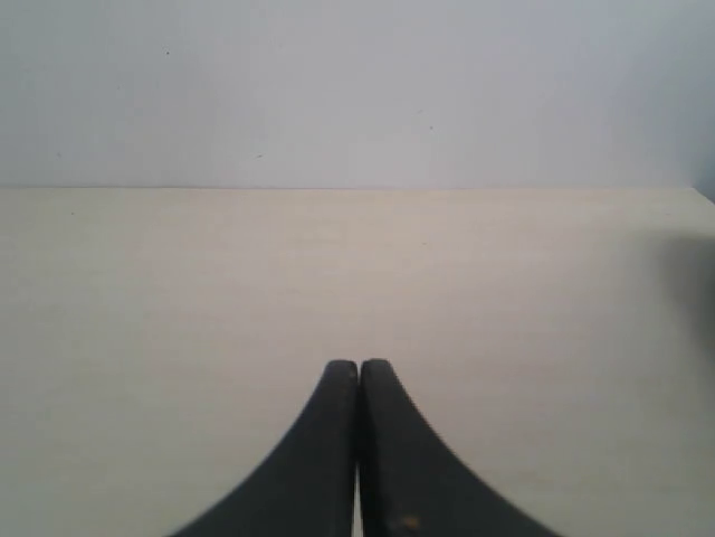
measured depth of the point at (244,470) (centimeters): 34.4
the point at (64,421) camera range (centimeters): 37.8
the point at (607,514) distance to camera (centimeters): 32.4
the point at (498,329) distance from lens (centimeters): 46.4
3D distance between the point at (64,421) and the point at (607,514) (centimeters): 35.1
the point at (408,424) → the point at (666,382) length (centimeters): 40.4
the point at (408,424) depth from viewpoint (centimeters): 8.9
